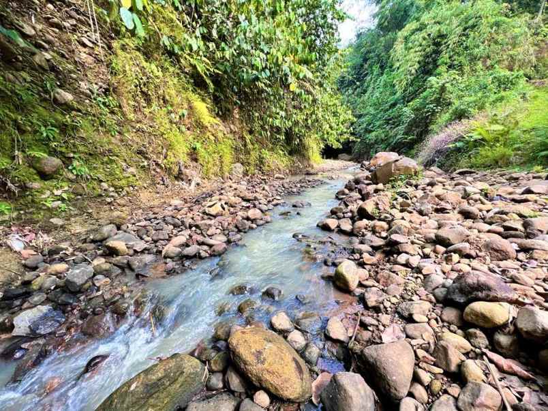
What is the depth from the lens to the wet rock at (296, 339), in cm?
155.4
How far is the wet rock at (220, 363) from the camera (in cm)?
142.5
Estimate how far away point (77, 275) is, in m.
2.117
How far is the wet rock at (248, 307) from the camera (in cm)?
198.5
